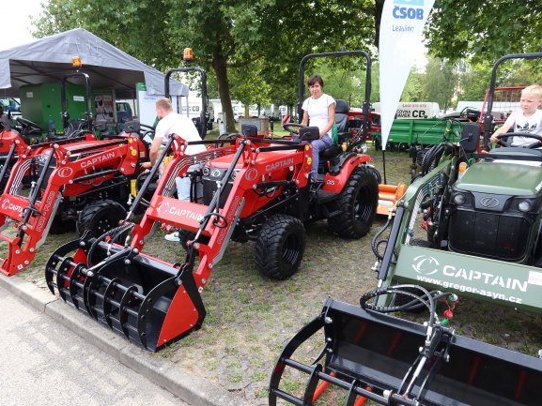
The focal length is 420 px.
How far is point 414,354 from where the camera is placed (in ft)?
7.96

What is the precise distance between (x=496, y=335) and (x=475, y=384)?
4.15 feet

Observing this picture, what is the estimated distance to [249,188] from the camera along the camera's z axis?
3876 millimetres

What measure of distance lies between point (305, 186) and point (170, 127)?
194 cm

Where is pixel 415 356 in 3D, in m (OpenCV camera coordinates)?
(0.83, 0.89, 2.43)

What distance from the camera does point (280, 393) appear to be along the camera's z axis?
94.7 inches

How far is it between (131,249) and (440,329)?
2.51m

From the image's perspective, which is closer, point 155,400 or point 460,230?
point 155,400

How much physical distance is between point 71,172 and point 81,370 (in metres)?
2.74

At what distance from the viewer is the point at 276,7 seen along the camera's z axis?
38.7ft

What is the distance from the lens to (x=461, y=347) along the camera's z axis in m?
2.20

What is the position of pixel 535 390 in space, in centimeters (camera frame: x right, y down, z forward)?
(129, 92, 207)

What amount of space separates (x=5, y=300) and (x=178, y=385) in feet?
8.12

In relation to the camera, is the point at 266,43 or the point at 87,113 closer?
the point at 87,113

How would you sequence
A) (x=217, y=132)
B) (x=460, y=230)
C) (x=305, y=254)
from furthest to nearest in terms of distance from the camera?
(x=217, y=132) > (x=305, y=254) > (x=460, y=230)

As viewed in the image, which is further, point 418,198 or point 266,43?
point 266,43

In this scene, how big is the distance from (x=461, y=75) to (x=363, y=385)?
54.0 m

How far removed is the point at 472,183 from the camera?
10.8 feet

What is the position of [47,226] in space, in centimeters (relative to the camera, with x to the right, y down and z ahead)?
(-253, 27, 469)

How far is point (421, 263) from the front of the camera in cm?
291

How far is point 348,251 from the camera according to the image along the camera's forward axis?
5.15m

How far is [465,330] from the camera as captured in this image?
3370 millimetres

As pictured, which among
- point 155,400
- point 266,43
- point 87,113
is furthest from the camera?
point 266,43
